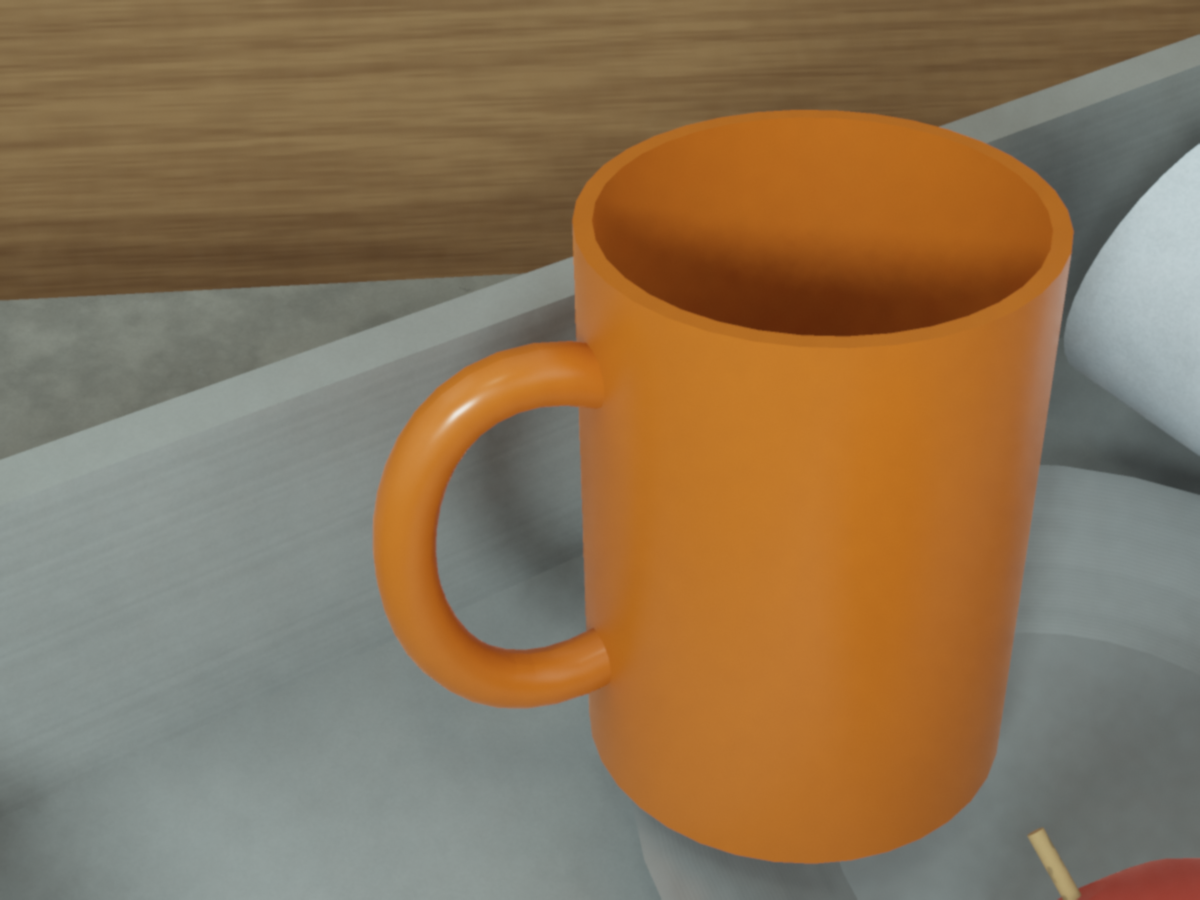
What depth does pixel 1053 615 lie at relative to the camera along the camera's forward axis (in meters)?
0.380

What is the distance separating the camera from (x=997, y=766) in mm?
350

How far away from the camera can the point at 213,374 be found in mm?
440

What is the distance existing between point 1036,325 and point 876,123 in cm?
5.9

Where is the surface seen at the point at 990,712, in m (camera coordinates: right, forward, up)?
(0.066, 0.306, -0.045)

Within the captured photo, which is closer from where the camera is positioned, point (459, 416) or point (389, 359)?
point (459, 416)

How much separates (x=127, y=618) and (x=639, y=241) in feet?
0.375

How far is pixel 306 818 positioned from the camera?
1.101 ft

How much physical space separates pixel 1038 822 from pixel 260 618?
15.3 centimetres

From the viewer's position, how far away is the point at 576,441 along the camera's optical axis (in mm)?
371

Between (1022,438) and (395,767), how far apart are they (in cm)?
14.3

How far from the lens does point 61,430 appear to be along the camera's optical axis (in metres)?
0.421

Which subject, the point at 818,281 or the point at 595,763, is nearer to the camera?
the point at 818,281

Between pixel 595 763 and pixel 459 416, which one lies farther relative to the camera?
pixel 595 763

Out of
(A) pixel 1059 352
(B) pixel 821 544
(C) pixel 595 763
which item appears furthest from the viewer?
(A) pixel 1059 352

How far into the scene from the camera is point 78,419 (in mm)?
424

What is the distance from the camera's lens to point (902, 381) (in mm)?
248

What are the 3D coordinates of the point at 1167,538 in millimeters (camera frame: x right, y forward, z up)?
(122, 388, -19)

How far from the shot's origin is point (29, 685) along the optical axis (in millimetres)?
317

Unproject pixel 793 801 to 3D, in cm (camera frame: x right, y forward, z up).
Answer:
(3.2, 29.5, -5.8)

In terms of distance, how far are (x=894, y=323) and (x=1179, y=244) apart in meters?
0.085

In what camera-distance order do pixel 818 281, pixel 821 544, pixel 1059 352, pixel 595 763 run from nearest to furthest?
pixel 821 544 < pixel 818 281 < pixel 595 763 < pixel 1059 352
